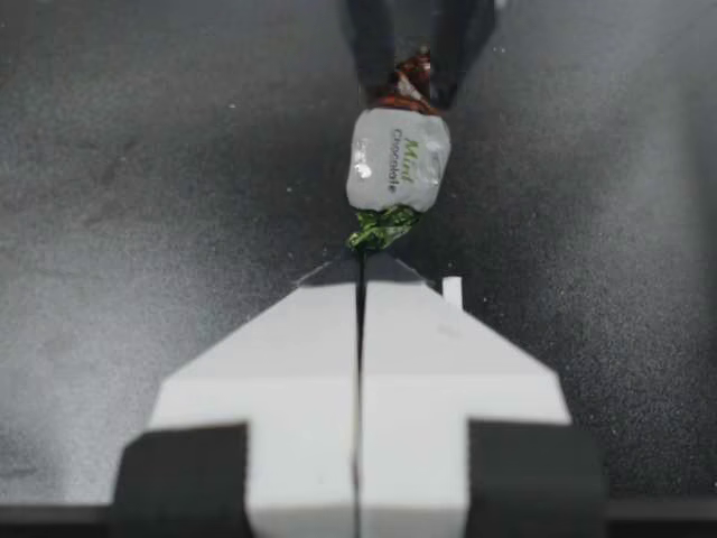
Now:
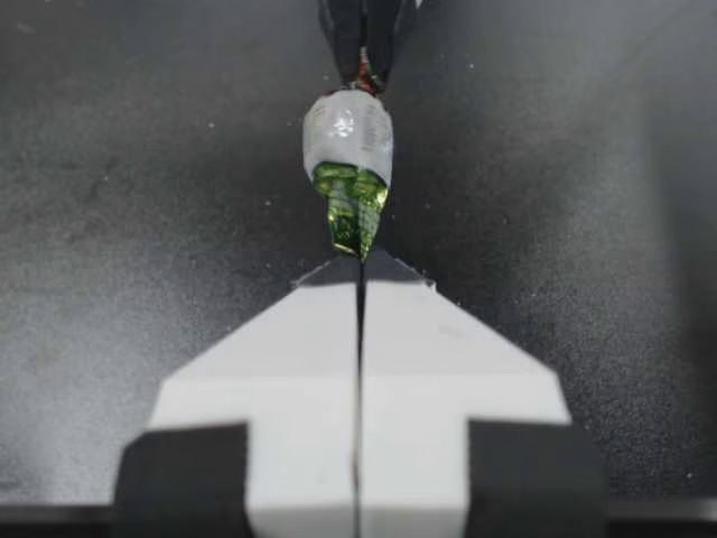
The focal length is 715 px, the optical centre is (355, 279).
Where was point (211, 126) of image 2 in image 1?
[231, 106]
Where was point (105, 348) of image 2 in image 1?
[122, 334]
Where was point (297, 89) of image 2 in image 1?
[322, 70]
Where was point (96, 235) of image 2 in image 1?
[114, 218]
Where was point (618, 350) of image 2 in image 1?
[648, 353]
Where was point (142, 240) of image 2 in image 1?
[161, 224]
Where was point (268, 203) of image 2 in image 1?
[289, 189]
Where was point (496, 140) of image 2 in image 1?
[527, 130]
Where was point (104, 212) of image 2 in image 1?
[122, 194]
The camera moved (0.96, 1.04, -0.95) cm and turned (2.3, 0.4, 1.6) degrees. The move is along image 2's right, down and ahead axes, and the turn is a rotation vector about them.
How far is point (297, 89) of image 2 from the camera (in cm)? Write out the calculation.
In image 1: (322, 70)
Lens distortion: small
Without the rotation = (322, 70) rotated by (-2.3, -0.4, -1.6) degrees = (312, 102)
Disparity in x = 312 − 297 = 15 px
Pixels from centre = 312 − 355 = -43 px
Depth = (focal length × move right − pixels from centre × move ahead) ÷ disparity = (715 × 0.96 − (-43) × (-0.95)) ÷ 15 = (686.4 − 40.85) ÷ 15 = 645.55 ÷ 15 = 43.0 cm
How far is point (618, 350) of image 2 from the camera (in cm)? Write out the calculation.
In image 1: (648, 353)
Lens distortion: small
Without the rotation = (648, 353) rotated by (-2.3, -0.4, -1.6) degrees = (646, 374)
Disparity in x = 646 − 618 = 28 px
Pixels from centre = 646 − 355 = 291 px
Depth = (focal length × move right − pixels from centre × move ahead) ÷ disparity = (715 × 0.96 − 291 × (-0.95)) ÷ 28 = (686.4 − (-276.45)) ÷ 28 = 962.85 ÷ 28 = 34.4 cm
